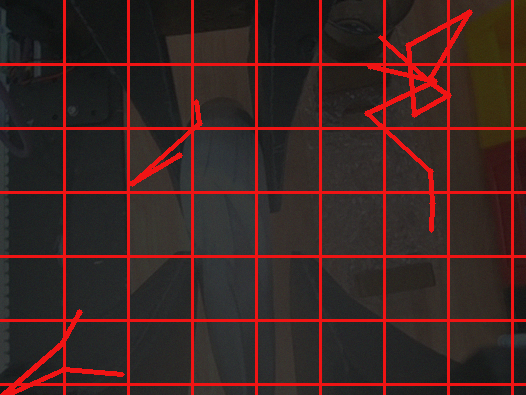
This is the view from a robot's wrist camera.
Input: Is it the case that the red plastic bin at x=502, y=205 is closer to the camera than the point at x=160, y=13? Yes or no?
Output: No.
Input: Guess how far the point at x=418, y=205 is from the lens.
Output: 50.7 cm.
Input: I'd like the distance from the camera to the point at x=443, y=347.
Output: 48.6 cm.
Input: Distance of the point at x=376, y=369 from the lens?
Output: 7.2 cm.
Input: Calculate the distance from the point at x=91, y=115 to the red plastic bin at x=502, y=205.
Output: 39.3 cm.
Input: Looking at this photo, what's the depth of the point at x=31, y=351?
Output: 50.0 cm.
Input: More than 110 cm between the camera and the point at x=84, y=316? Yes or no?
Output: No.
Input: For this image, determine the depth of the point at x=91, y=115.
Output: 53.5 cm.
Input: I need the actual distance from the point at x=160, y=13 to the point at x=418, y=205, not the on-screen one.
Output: 36.7 cm.
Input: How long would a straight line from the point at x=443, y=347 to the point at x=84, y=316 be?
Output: 32.9 cm.
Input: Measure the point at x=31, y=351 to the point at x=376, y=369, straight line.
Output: 50.2 cm.
